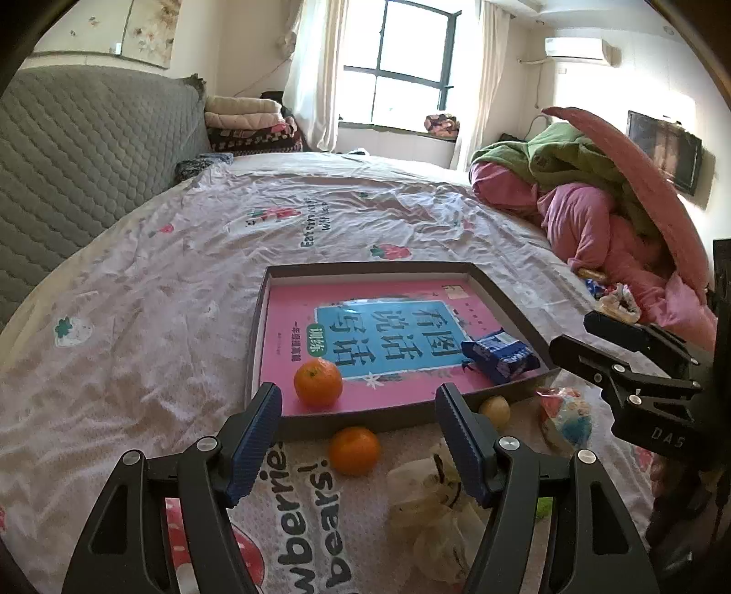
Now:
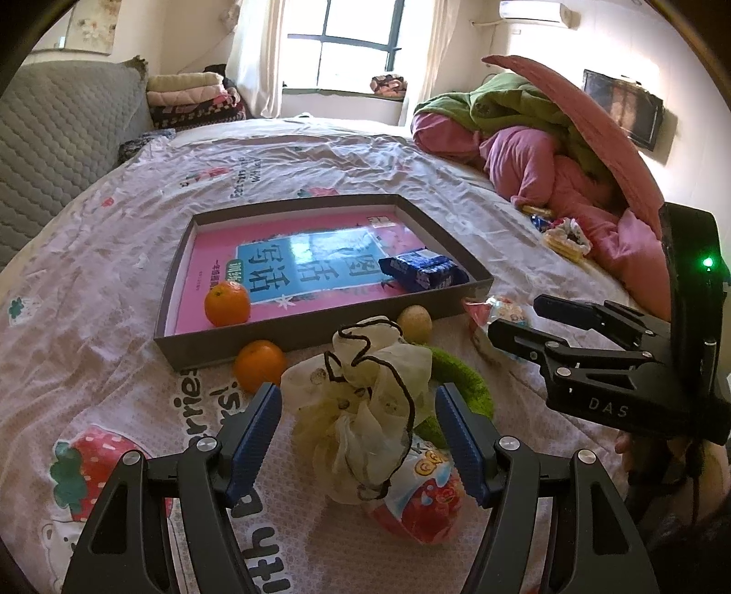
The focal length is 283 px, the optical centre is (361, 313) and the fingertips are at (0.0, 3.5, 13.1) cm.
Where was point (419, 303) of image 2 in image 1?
[500, 394]
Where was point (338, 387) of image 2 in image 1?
[442, 486]
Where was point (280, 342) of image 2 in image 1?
[374, 428]
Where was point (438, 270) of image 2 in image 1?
[517, 359]
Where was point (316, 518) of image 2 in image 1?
[399, 586]
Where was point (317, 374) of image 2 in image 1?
[429, 480]
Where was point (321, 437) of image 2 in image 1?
[422, 526]
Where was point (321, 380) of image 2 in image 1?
[432, 484]
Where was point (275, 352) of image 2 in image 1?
[372, 440]
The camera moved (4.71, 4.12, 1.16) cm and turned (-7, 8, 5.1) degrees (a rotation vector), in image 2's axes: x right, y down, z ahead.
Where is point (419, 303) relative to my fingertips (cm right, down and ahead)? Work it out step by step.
In image 1: (500, 394)
Lens distortion: too large to triangulate
Depth by eye ~ 23.2 cm
Right of the camera = (x - centre x) * depth / focal length = (419 - 361) * 23.2 / 283 = 4.8 cm
Down from the camera = (y - centre y) * depth / focal length = (303 - 313) * 23.2 / 283 = -0.8 cm
From the fingertips = (right, down, depth) - fingertips = (4.8, -0.8, 23.2) - (0.0, 3.5, 13.1) = (4.8, -4.3, 10.1) cm
Would closing now pinch that exact spot? no
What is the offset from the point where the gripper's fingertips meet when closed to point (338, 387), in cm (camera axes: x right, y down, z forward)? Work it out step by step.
In image 1: (442, 486)
Lens distortion: too large to triangulate
Depth by eye ~ 13.0 cm
Right of the camera = (x - centre x) * depth / focal length = (338 - 361) * 13.0 / 283 = -1.1 cm
Down from the camera = (y - centre y) * depth / focal length = (387 - 313) * 13.0 / 283 = 3.4 cm
From the fingertips = (right, down, depth) - fingertips = (-1.1, 3.4, 13.0) - (0.0, 3.5, 13.1) = (-1.1, -0.1, -0.1) cm
Would closing now pinch that exact spot? yes
